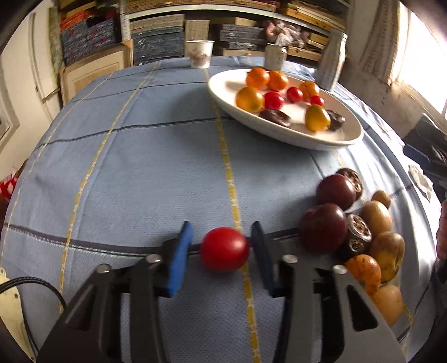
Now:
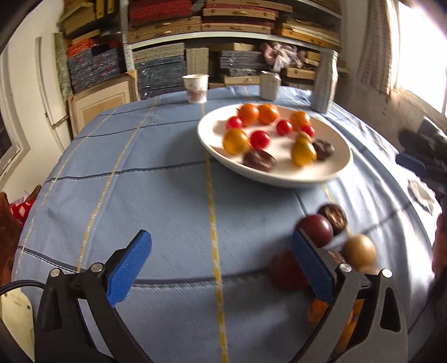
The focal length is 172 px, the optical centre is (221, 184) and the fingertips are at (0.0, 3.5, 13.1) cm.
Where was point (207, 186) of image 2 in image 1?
[221, 142]
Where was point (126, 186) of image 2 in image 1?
[125, 142]
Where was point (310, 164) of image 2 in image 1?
[323, 131]
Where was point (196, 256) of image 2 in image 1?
[214, 216]
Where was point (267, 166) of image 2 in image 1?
[285, 125]
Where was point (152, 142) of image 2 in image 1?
[154, 101]
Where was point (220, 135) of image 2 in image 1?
[232, 93]
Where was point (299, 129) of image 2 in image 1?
[308, 99]
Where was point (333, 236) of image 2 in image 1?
[355, 199]
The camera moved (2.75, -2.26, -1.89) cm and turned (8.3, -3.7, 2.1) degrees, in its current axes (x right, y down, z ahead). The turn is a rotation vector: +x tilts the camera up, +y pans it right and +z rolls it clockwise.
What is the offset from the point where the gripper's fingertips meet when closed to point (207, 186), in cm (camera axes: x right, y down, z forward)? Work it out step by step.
Match in image 1: (221, 142)
Lens distortion: small
Without the rotation = (221, 142) rotated by (-8.3, 3.7, -2.1) degrees = (231, 167)
Disparity in x = 231 - 207 = 24 px
Pixels from centre = 231 - 221 = 10 px
Depth = (focal length * move right - pixels from centre * move ahead) / disparity = (172 * 2.75 - 10 * (-1.89)) / 24 = (473 - (-18.9)) / 24 = 491.9 / 24 = 20.5 cm
Right of the camera = (x - centre x) * depth / focal length = (207 - 221) * 20.5 / 172 = -1.7 cm
Down from the camera = (y - centre y) * depth / focal length = (186 - 184) * 20.5 / 172 = 0.2 cm
Offset = (right, down, depth) - fingertips = (-1.7, 0.2, 20.5) - (0.0, 3.5, 13.1) = (-1.7, -3.3, 7.4) cm
Between the fingers? no
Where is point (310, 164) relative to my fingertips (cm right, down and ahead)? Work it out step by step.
Match in image 1: (323, 131)
Lens distortion: too large to triangulate
Depth ≈ 23.3 cm
Right of the camera ≈ 13.5 cm
Down from the camera ≈ -3.0 cm
Offset = (right, down, depth) - fingertips = (13.5, -3.0, 23.3) - (0.0, 3.5, 13.1) = (13.5, -6.5, 10.2) cm
Between the fingers? no
